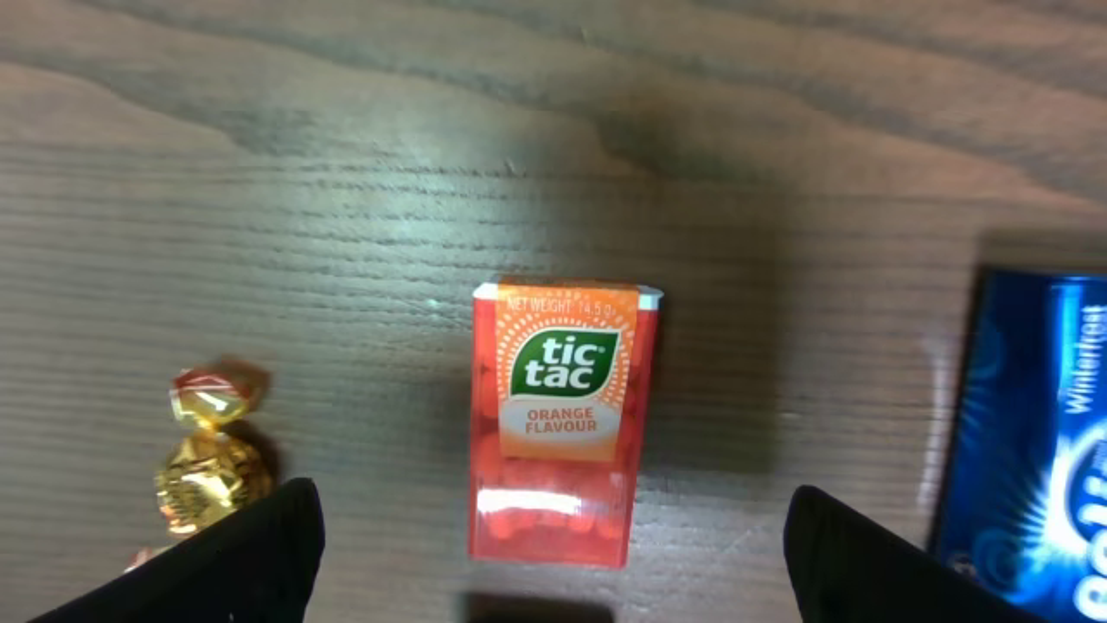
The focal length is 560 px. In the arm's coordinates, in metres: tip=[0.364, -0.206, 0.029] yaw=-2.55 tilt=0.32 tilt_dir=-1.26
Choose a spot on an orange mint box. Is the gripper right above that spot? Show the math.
Orange mint box: pixel (563, 424)
Spot straight below the gripper: (540, 458)
Error right in the image ≈ 0.006 m
Error up in the image ≈ 0.008 m
Image right, in the arm's axes = (cos(yaw), sin(yaw)) = (cos(-2.55), sin(-2.55)) = (-0.830, -0.558)
Image up, in the arm's axes = (-sin(yaw), cos(yaw)) = (0.558, -0.830)
Move = error right * image right + error up * image up = 0.006 * (-0.830, -0.558) + 0.008 * (0.558, -0.830) = (-0.001, -0.010) m
Target = tip + move = (0.364, -0.206) + (-0.001, -0.010) = (0.363, -0.216) m
Distance to move = sqrt((-0.001)^2 + (-0.010)^2) = 0.010 m
Lined up (within 0.02 m)? 0.010 < 0.02, so yes
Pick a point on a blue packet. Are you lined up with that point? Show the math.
Blue packet: pixel (1038, 431)
Spot straight below the gripper: (540, 458)
Error right in the image ≈ 0.098 m
Error up in the image ≈ 0.011 m
Image right, in the arm's axes = (cos(yaw), sin(yaw)) = (cos(-2.55), sin(-2.55)) = (-0.830, -0.558)
Image up, in the arm's axes = (-sin(yaw), cos(yaw)) = (0.558, -0.830)
Move = error right * image right + error up * image up = 0.098 * (-0.830, -0.558) + 0.011 * (0.558, -0.830) = (-0.075, -0.064) m
Target = tip + move = (0.364, -0.206) + (-0.075, -0.064) = (0.289, -0.270) m
Distance to move = sqrt((-0.075)^2 + (-0.064)^2) = 0.099 m
Lined up (within 0.02 m)? 0.099 >= 0.02, so no
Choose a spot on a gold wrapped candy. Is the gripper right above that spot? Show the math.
Gold wrapped candy: pixel (213, 454)
Spot straight below the gripper: (540, 458)
Error right in the image ≈ -0.073 m
Error up in the image ≈ -0.001 m
Image right, in the arm's axes = (cos(yaw), sin(yaw)) = (cos(-2.55), sin(-2.55)) = (-0.830, -0.558)
Image up, in the arm's axes = (-sin(yaw), cos(yaw)) = (0.558, -0.830)
Move = error right * image right + error up * image up = -0.073 * (-0.830, -0.558) + (-0.001) * (0.558, -0.830) = (0.060, 0.042) m
Target = tip + move = (0.364, -0.206) + (0.060, 0.042) = (0.424, -0.164) m
Distance to move = sqrt(0.060^2 + 0.042^2) = 0.073 m
Lined up (within 0.02 m)? 0.073 >= 0.02, so no
